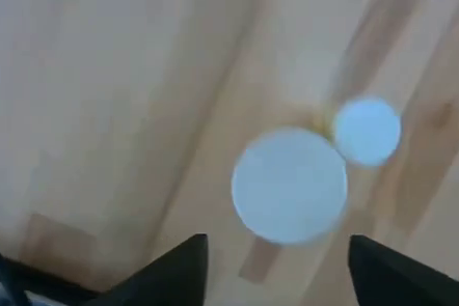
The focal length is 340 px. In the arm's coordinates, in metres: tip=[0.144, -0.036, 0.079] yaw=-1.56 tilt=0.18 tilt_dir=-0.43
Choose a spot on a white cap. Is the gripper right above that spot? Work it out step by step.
White cap: at (289, 176)
Spot straight below the gripper: (272, 231)
Error right in the picture: about 0.006 m
Error up in the picture: about 0.021 m
Picture right, in the arm's axes = (cos(yaw), sin(yaw)) = (cos(-1.56), sin(-1.56)) = (0.011, -1.000)
Picture up, in the arm's axes = (-sin(yaw), cos(yaw)) = (1.000, 0.011)
Move = error right * picture right + error up * picture up = 0.006 * (0.011, -1.000) + 0.021 * (1.000, 0.011) = (0.021, -0.006) m
New position = tip + move = (0.144, -0.036) + (0.021, -0.006) = (0.165, -0.042) m
Length of the move = sqrt(0.021^2 + (-0.006)^2) = 0.022 m
Lined up (within 0.02 m)? 0.022 >= 0.02, so no
